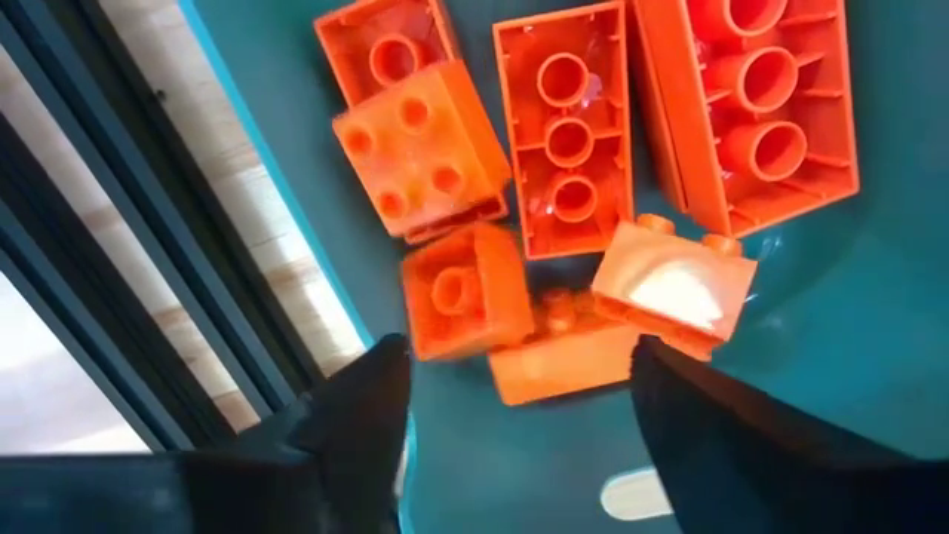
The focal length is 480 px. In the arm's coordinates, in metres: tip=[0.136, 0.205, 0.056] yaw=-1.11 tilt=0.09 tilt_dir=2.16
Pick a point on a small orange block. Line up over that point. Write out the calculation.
Small orange block: pixel (556, 356)
Where the gripper would land: (523, 308)
Offset right in the image: about 0.011 m
Offset up in the image: about -0.017 m
Image right, in the arm's axes = (cos(yaw), sin(yaw)) = (cos(-1.11), sin(-1.11)) = (0.445, -0.896)
Image up, in the arm's axes = (-sin(yaw), cos(yaw)) = (0.896, 0.445)
Move = offset right * image right + offset up * image up = 0.011 * (0.445, -0.896) + (-0.017) * (0.896, 0.445) = (-0.010, -0.017) m
Goal = tip + move = (0.136, 0.205) + (-0.010, -0.017) = (0.126, 0.188) m
Length of the move = sqrt((-0.010)^2 + (-0.017)^2) = 0.01972 m
Already lined up (within 0.02 m)? 0.01972 < 0.02, so yes
